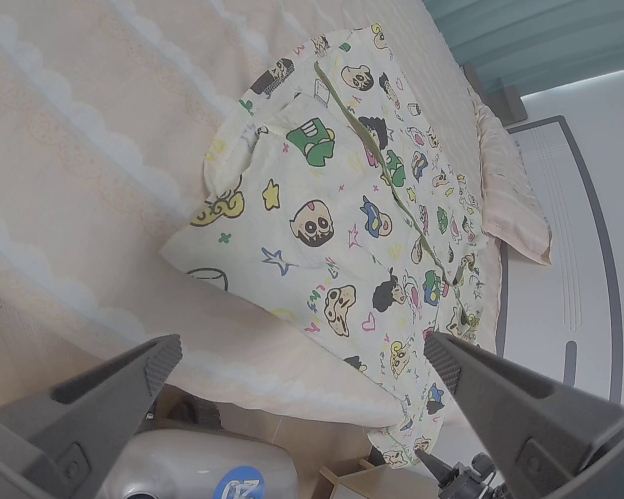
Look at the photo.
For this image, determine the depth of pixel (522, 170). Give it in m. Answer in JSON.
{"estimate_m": 0.956}

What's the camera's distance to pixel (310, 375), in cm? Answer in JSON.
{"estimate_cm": 21.1}

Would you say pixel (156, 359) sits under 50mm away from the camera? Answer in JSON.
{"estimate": false}

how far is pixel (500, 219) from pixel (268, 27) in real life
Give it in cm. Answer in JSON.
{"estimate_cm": 85.8}

